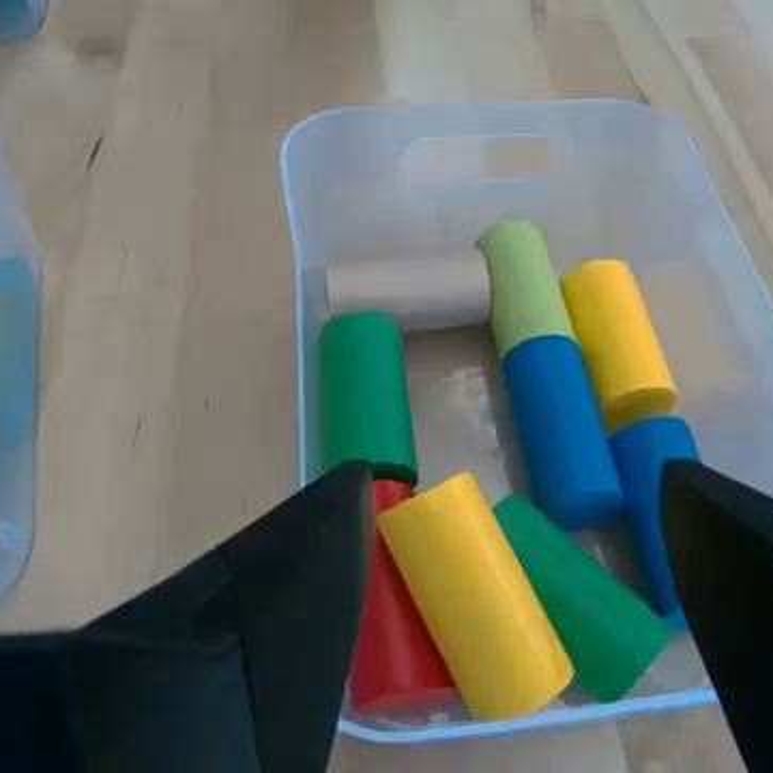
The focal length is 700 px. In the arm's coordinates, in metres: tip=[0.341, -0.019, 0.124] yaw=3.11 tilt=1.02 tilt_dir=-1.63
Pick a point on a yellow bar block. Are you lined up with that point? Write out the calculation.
Yellow bar block: pixel (471, 589)
Where the gripper would land if lowered vertically: (473, 672)
Gap right in the image ≈ -0.002 m
Gap up in the image ≈ 0.017 m
Image right, in the arm's axes = (cos(yaw), sin(yaw)) = (cos(3.11), sin(3.11)) = (-1.000, 0.032)
Image up, in the arm's axes = (-sin(yaw), cos(yaw)) = (-0.032, -1.000)
Move = gap right × image right + gap up × image up = -0.002 × (-1.000, 0.032) + 0.017 × (-0.032, -1.000) = (0.001, -0.017) m
New position = tip + move = (0.341, -0.019) + (0.001, -0.017) = (0.342, -0.036) m
Length of the move = √(0.001² + (-0.017)²) = 0.017 m
Lined up (within 0.02 m)? 0.017 < 0.02, so yes
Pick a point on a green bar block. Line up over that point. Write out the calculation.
Green bar block: pixel (366, 400)
Where the gripper would land if lowered vertically: (473, 672)
Gap right in the image ≈ -0.034 m
Gap up in the image ≈ 0.086 m
Image right, in the arm's axes = (cos(yaw), sin(yaw)) = (cos(3.11), sin(3.11)) = (-1.000, 0.032)
Image up, in the arm's axes = (-sin(yaw), cos(yaw)) = (-0.032, -1.000)
Move = gap right × image right + gap up × image up = -0.034 × (-1.000, 0.032) + 0.086 × (-0.032, -1.000) = (0.031, -0.087) m
New position = tip + move = (0.341, -0.019) + (0.031, -0.087) = (0.372, -0.106) m
Length of the move = √(0.031² + (-0.087)²) = 0.092 m
Lined up before the move (within 0.02 m)? 0.092 ≥ 0.02, so no
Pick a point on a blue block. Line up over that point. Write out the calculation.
Blue block: pixel (570, 469)
Where the gripper would land if lowered vertically: (473, 672)
Gap right in the image ≈ 0.032 m
Gap up in the image ≈ 0.065 m
Image right, in the arm's axes = (cos(yaw), sin(yaw)) = (cos(3.11), sin(3.11)) = (-1.000, 0.032)
Image up, in the arm's axes = (-sin(yaw), cos(yaw)) = (-0.032, -1.000)
Move = gap right × image right + gap up × image up = 0.032 × (-1.000, 0.032) + 0.065 × (-0.032, -1.000) = (-0.034, -0.064) m
New position = tip + move = (0.341, -0.019) + (-0.034, -0.064) = (0.307, -0.083) m
Length of the move = √((-0.034)² + (-0.064)²) = 0.072 m
Lined up before the move (within 0.02 m)? 0.072 ≥ 0.02, so no
